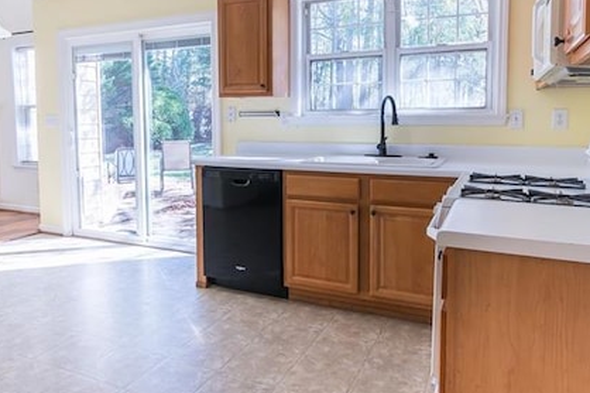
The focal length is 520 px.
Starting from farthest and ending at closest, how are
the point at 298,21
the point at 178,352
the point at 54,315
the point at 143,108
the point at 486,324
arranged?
the point at 143,108 → the point at 298,21 → the point at 54,315 → the point at 178,352 → the point at 486,324

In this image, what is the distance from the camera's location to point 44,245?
495cm

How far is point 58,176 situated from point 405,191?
386 cm

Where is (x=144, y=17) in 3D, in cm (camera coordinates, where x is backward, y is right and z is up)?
(-460, -132, 157)

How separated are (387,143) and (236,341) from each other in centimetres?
173

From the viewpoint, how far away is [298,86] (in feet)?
12.9

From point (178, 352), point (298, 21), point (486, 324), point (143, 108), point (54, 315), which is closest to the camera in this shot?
point (486, 324)

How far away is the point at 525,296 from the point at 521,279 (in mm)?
44

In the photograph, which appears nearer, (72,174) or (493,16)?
(493,16)

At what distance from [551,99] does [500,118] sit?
0.99 ft

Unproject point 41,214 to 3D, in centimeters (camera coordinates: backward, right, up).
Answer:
(-550, -269, -19)

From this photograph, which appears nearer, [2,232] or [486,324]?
[486,324]

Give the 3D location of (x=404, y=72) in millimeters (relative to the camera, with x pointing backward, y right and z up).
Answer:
(-3648, 755, 852)

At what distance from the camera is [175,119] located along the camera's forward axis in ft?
15.4

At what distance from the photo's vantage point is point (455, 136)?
349 cm

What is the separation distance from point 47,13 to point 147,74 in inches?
54.2

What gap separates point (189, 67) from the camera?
15.0 feet

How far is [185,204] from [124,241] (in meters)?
0.75

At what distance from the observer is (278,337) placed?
288 centimetres

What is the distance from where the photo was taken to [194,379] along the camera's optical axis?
2.39 m

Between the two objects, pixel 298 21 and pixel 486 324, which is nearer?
pixel 486 324

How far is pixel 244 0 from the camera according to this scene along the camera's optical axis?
3.72 m

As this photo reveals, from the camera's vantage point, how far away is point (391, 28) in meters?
3.63
